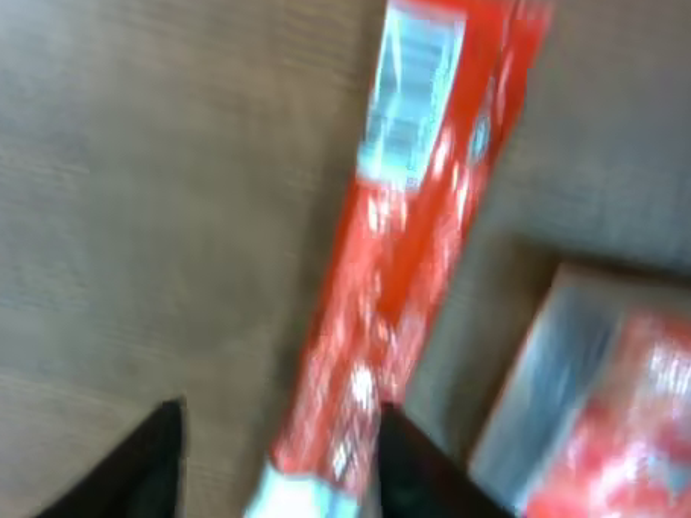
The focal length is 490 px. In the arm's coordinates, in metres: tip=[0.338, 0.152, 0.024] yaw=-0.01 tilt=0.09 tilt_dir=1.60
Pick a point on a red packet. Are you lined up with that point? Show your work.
Red packet: at (463, 31)
Spot straight below the gripper: (279, 333)
Gap right in the image ≈ 0.035 m
Gap up in the image ≈ 0.072 m
Image right, in the arm's axes = (cos(yaw), sin(yaw)) = (cos(-0.01), sin(-0.01)) = (1.000, -0.010)
Image up, in the arm's axes = (-sin(yaw), cos(yaw)) = (0.010, 1.000)
Move = gap right * image right + gap up * image up = 0.035 * (1.000, -0.010) + 0.072 * (0.010, 1.000) = (0.036, 0.072) m
Target = tip + move = (0.338, 0.152) + (0.036, 0.072) = (0.374, 0.224) m
Length of the move = sqrt(0.036^2 + 0.072^2) = 0.080 m
Lined up (within 0.02 m)? 0.080 >= 0.02, so no
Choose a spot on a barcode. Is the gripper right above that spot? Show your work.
Barcode: at (424, 34)
Spot straight below the gripper: (279, 333)
Gap right in the image ≈ 0.028 m
Gap up in the image ≈ 0.071 m
Image right, in the arm's axes = (cos(yaw), sin(yaw)) = (cos(-0.01), sin(-0.01)) = (1.000, -0.010)
Image up, in the arm's axes = (-sin(yaw), cos(yaw)) = (0.010, 1.000)
Move = gap right * image right + gap up * image up = 0.028 * (1.000, -0.010) + 0.071 * (0.010, 1.000) = (0.029, 0.071) m
Target = tip + move = (0.338, 0.152) + (0.029, 0.071) = (0.367, 0.223) m
Length of the move = sqrt(0.029^2 + 0.071^2) = 0.077 m
Lined up (within 0.02 m)? 0.077 >= 0.02, so no
